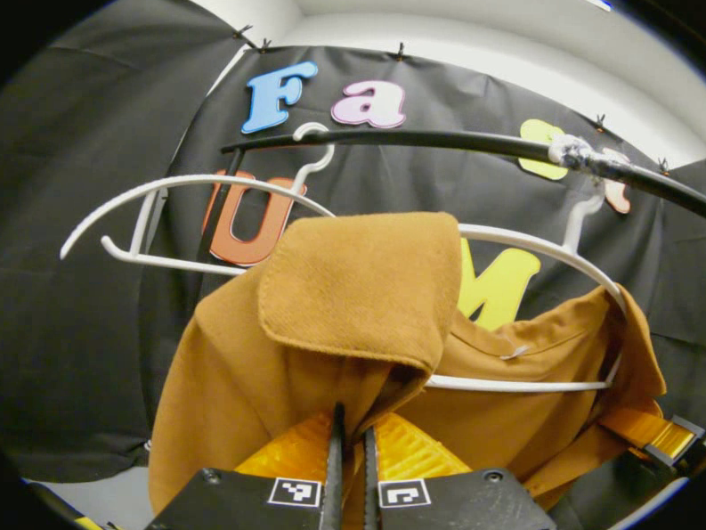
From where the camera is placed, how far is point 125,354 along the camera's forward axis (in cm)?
60.6

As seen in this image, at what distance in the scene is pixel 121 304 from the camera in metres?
0.604

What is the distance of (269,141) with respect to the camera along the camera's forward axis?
0.292 meters

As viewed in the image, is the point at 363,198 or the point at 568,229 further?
the point at 363,198

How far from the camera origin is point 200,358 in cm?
11.9

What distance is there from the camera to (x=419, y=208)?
0.641m

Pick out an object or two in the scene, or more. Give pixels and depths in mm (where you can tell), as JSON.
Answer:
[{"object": "brown jacket", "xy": [253, 373], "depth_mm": 111}, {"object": "white hanger", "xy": [529, 384]}]

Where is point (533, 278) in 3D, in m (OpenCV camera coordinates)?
(0.424, 0.031, 0.564)

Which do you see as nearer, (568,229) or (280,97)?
(568,229)

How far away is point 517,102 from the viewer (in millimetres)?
604

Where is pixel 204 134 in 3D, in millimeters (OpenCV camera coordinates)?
(-466, -472, 706)

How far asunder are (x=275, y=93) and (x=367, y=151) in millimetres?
402

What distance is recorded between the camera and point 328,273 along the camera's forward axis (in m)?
0.101

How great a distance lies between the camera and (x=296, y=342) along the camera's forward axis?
8.9 cm

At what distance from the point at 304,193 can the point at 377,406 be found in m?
0.656

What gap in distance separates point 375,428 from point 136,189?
0.680 feet

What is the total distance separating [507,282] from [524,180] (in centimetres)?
30.9

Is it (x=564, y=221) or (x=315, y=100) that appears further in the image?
(x=315, y=100)
